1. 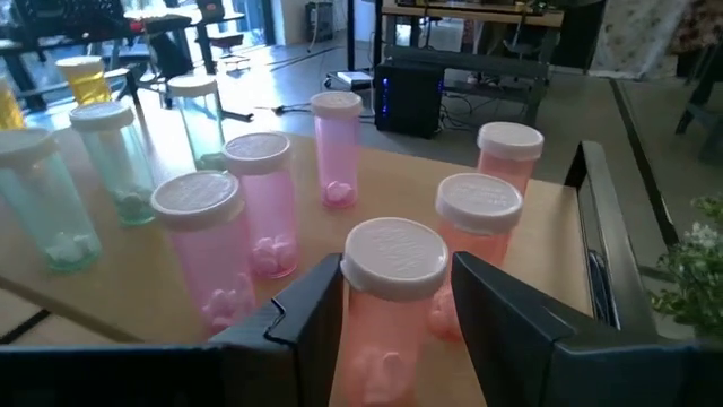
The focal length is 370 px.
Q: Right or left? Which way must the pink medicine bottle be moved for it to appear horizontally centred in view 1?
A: Right
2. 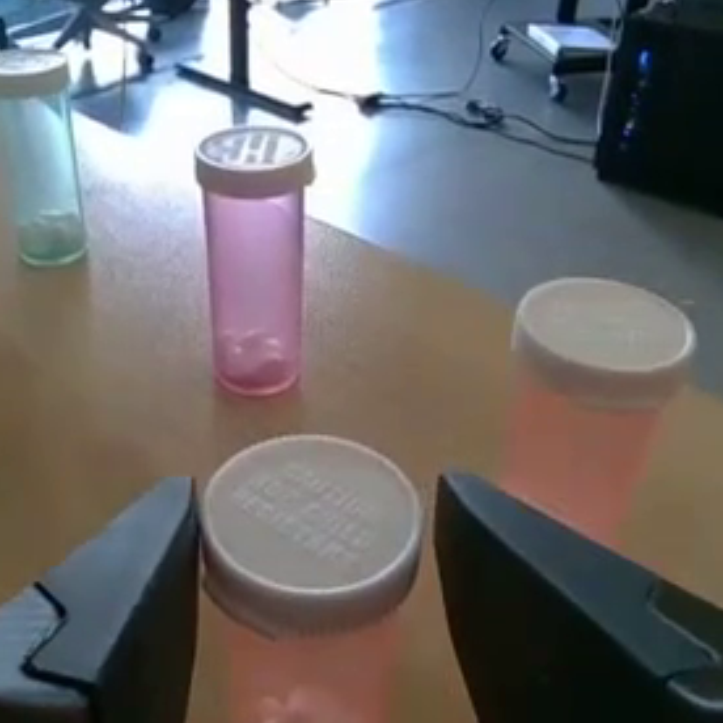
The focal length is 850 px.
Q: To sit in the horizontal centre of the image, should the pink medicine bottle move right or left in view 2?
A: Left
